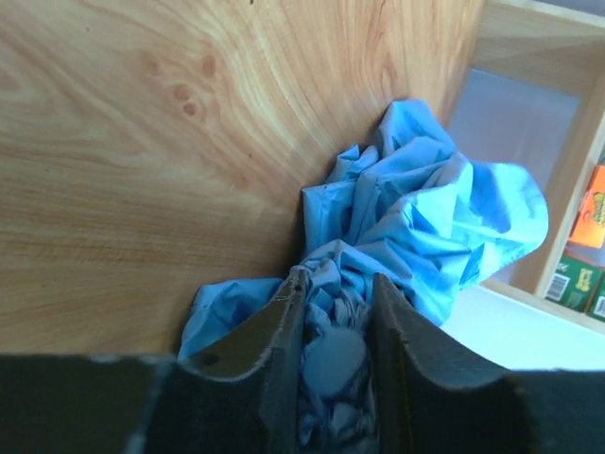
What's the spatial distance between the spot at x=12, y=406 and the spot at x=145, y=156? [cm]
Approx. 6.8 cm
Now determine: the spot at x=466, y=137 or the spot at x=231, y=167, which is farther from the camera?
The spot at x=466, y=137
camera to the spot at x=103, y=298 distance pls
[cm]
Approx. 9.9 cm
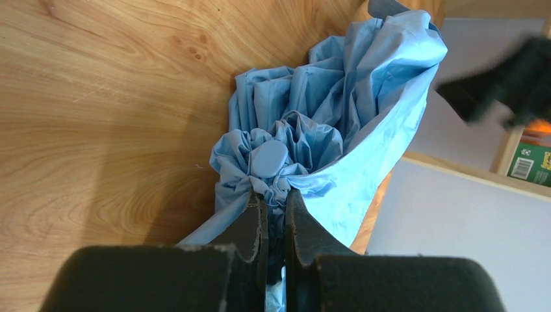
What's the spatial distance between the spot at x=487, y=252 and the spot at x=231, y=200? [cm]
Approx. 76.8 cm
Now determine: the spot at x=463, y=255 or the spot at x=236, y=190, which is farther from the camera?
The spot at x=463, y=255
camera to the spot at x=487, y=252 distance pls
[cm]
Approx. 67.2 cm
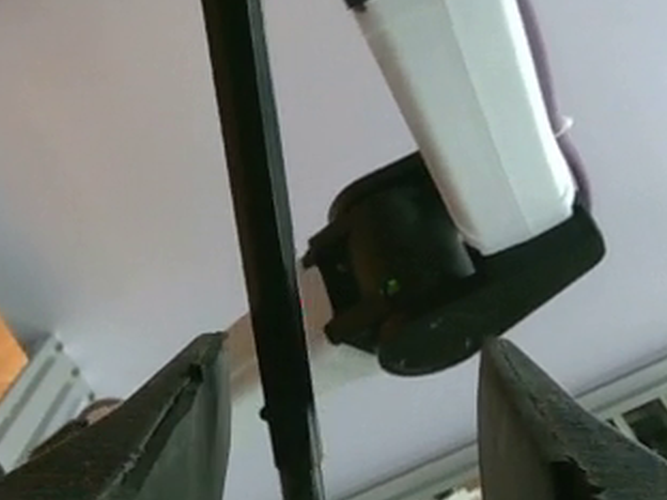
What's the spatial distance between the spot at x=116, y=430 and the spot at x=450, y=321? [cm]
Approx. 35.5 cm
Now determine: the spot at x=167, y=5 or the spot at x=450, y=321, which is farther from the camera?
The spot at x=167, y=5
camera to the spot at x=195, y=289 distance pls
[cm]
Approx. 88.8 cm
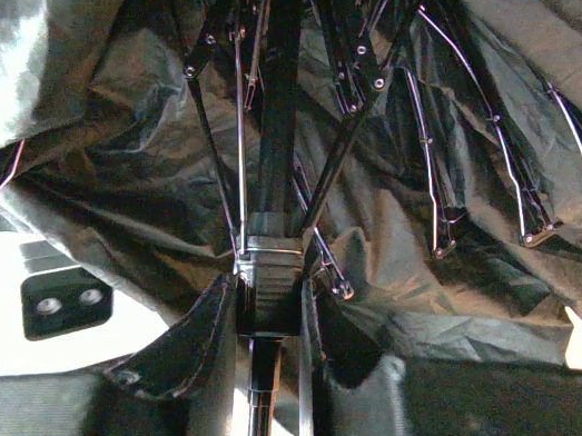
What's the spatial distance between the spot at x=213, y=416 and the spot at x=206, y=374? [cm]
Approx. 1.0 cm
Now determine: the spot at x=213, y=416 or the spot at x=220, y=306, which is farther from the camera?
The spot at x=220, y=306
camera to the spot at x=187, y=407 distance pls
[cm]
Approx. 5.6 cm
